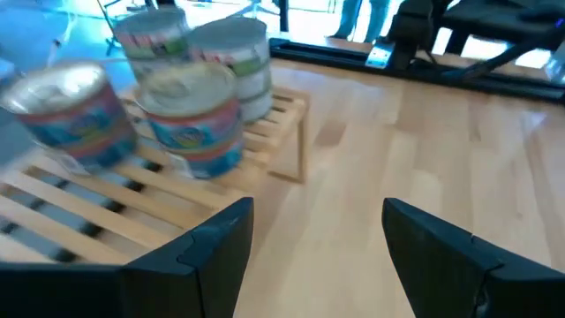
Q: distance camera the spot at pixel <263, 108>
Answer in millimetres. Number only.
A: 337
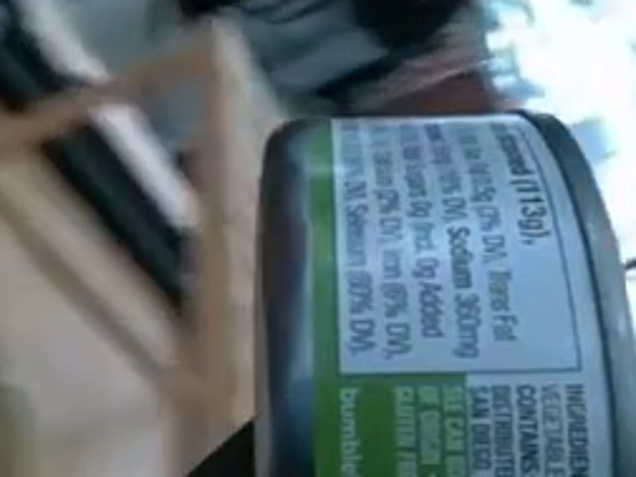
Q: distance camera the spot at pixel <521, 195>
Answer in millimetres. Number only.
A: 86
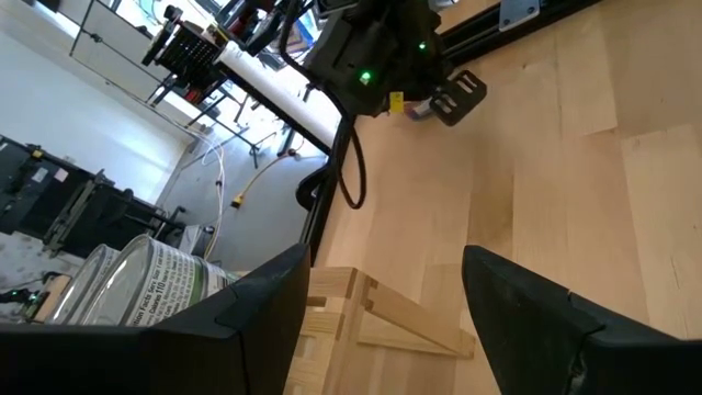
Q: distance camera the spot at pixel <314, 104>
Answer in millimetres. Number only.
A: 2130
